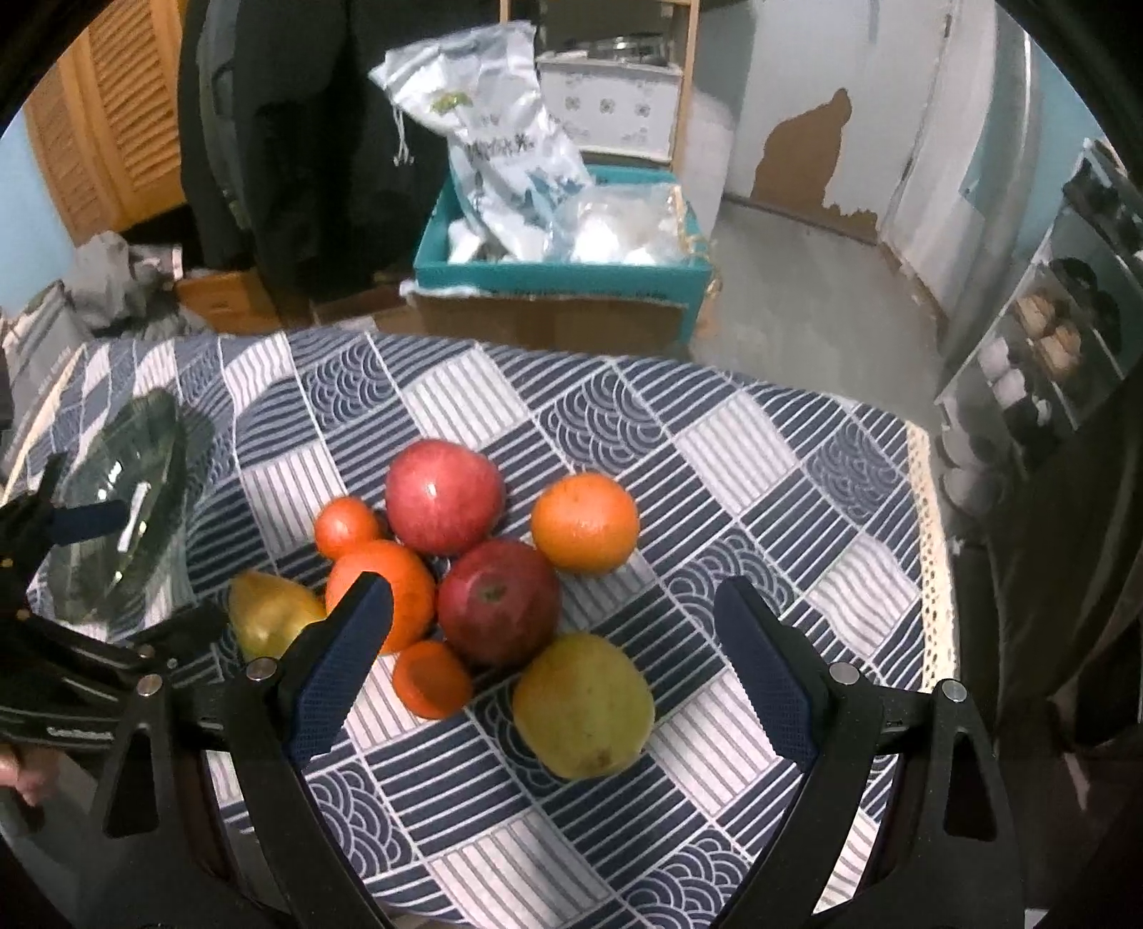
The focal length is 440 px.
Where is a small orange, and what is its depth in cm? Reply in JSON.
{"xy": [585, 520], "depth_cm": 24.0}
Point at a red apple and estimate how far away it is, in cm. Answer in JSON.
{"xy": [498, 601], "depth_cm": 21.3}
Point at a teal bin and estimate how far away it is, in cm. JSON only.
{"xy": [680, 285], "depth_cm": 47.0}
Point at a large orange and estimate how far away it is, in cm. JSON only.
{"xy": [414, 588], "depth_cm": 22.2}
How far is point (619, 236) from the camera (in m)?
0.480
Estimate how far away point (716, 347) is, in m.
0.897
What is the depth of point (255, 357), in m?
0.339
